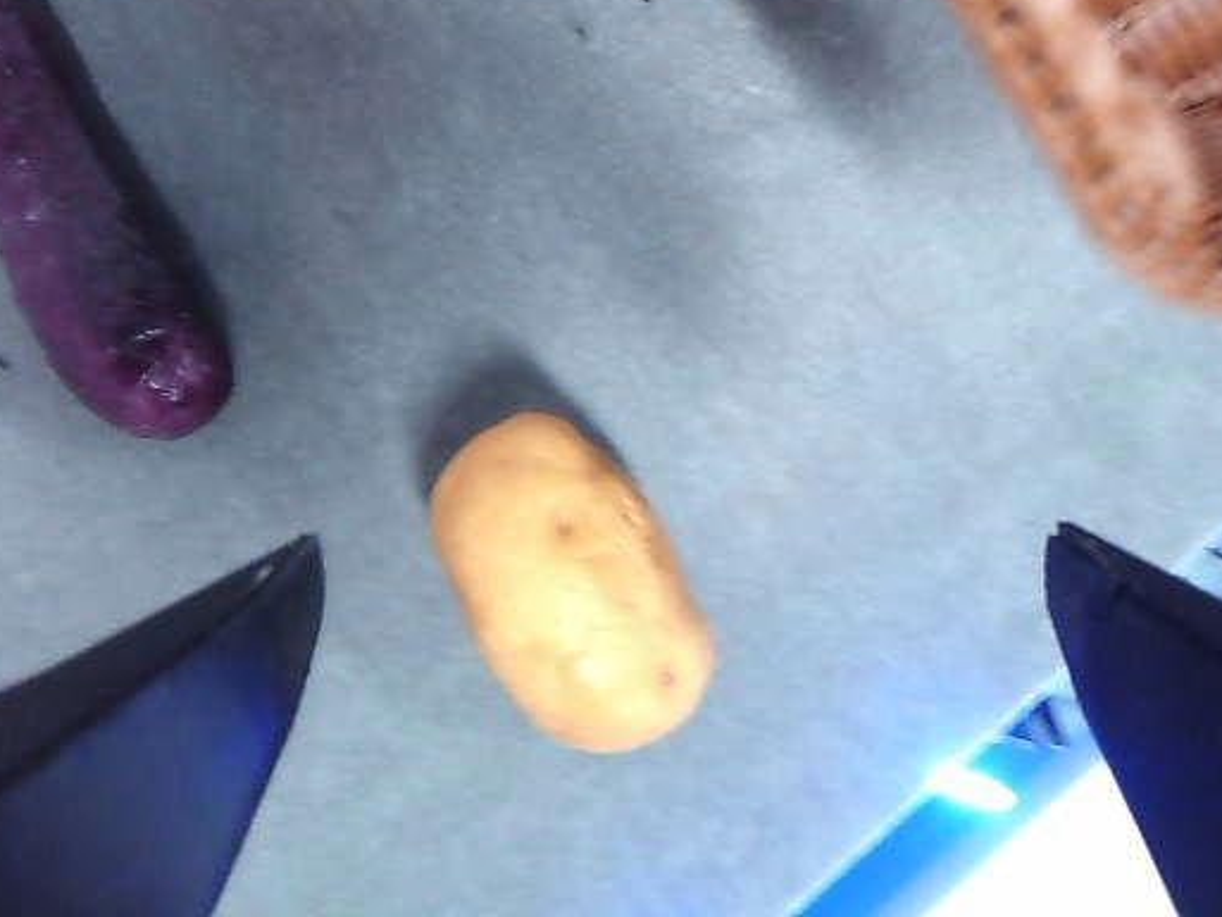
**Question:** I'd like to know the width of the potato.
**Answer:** My estimate is 5 centimeters.

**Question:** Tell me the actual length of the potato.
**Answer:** Somewhere around 9 centimeters.

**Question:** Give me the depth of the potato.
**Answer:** 26 centimeters from the camera.

